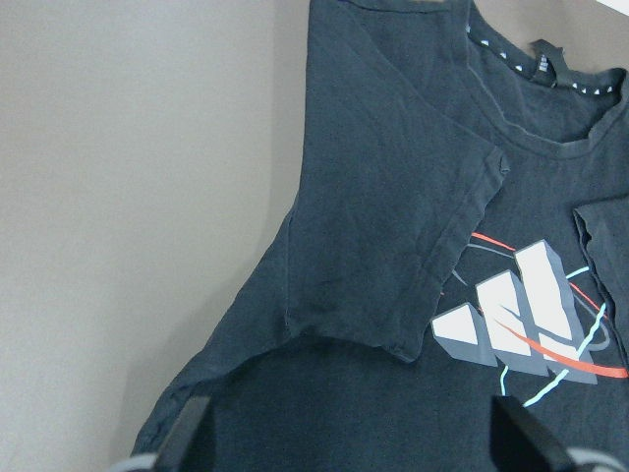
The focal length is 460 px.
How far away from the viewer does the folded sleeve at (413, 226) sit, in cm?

about 34.7 centimeters

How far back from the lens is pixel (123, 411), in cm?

about 26.9 centimeters

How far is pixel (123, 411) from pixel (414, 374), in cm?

about 19.1 centimeters

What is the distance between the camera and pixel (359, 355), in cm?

about 31.5 centimeters

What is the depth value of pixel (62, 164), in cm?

about 28.7 centimeters

